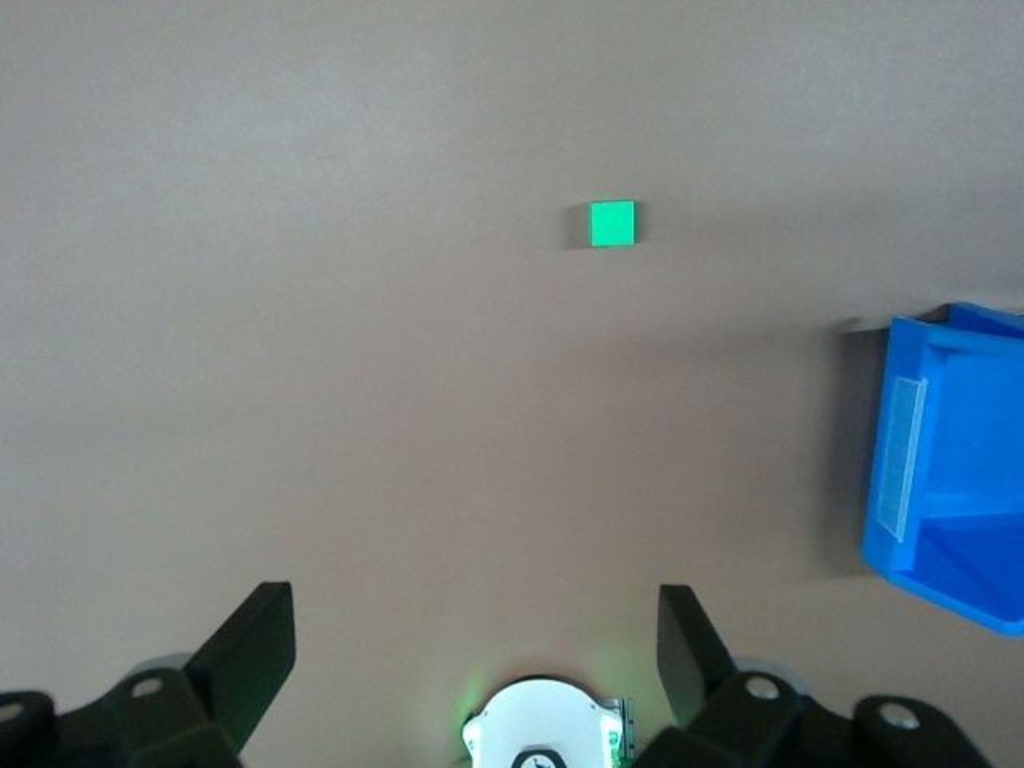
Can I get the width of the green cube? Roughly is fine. 4 centimetres
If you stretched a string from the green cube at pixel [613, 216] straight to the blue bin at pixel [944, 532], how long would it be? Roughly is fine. 45 centimetres
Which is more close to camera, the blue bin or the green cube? the green cube
